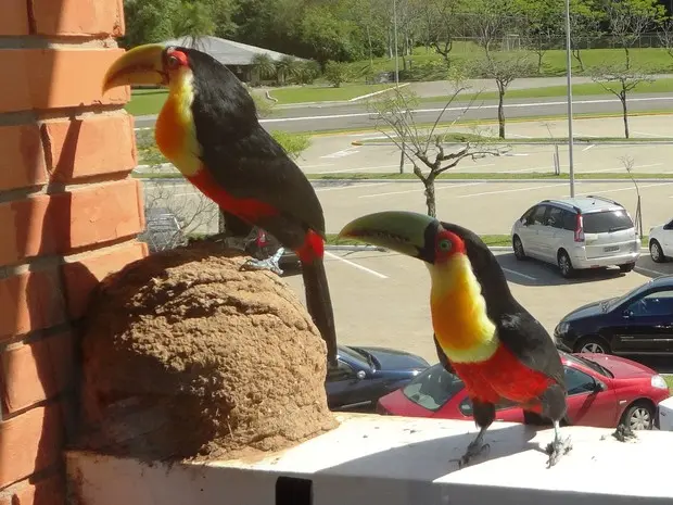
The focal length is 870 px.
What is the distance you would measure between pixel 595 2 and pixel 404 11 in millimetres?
10383

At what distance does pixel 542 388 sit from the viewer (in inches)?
73.7

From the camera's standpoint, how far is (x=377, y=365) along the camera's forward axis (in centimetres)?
912

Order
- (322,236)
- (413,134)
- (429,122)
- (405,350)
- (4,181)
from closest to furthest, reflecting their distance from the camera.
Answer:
(4,181) < (322,236) < (405,350) < (413,134) < (429,122)

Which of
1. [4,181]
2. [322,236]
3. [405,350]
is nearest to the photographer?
[4,181]

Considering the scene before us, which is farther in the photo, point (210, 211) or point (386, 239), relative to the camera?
point (210, 211)

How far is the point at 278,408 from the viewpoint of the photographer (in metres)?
1.91

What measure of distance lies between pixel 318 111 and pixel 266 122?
5489mm

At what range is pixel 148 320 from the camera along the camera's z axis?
188cm

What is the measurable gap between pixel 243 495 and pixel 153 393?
288 millimetres

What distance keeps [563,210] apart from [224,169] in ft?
42.7

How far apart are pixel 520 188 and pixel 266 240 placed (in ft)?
66.4

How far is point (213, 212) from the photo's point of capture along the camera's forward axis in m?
11.8

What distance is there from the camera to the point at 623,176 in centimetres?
2250

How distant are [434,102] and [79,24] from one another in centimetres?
3470

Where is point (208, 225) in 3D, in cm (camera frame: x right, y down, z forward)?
(-162, -34, 1102)

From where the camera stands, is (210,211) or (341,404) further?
(210,211)

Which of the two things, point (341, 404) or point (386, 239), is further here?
point (341, 404)

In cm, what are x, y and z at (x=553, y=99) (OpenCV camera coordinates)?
(933, -659, 3738)

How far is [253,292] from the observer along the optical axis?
1.97 m

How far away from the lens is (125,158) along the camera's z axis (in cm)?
206

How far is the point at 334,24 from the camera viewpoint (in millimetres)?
36594

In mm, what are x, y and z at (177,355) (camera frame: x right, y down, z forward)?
(-336, 218, 1831)
